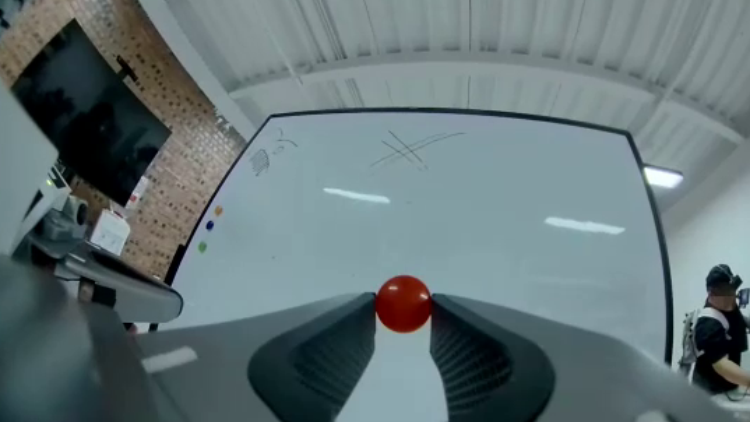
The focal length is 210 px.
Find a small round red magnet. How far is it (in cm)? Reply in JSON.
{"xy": [404, 303], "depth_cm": 8.9}
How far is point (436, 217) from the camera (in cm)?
39.0
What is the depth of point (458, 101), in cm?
186.6
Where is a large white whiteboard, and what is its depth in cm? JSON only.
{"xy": [493, 207], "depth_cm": 38.0}
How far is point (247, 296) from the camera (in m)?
0.36
